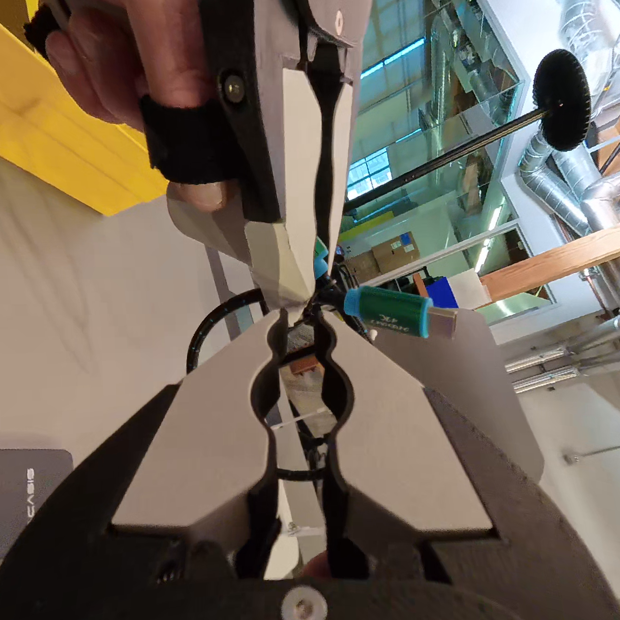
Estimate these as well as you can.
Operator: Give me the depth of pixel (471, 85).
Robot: Roughly 190.1 in.
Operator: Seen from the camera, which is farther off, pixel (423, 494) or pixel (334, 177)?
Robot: Pixel (334, 177).
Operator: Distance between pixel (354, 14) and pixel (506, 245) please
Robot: Roughly 185.4 in.
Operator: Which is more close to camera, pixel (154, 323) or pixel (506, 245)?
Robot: Pixel (154, 323).
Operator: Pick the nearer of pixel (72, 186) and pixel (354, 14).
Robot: Pixel (354, 14).
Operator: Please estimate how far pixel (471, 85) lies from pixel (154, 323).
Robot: Roughly 216.7 in.
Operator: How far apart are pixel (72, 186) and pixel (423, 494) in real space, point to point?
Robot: Roughly 16.8 in.
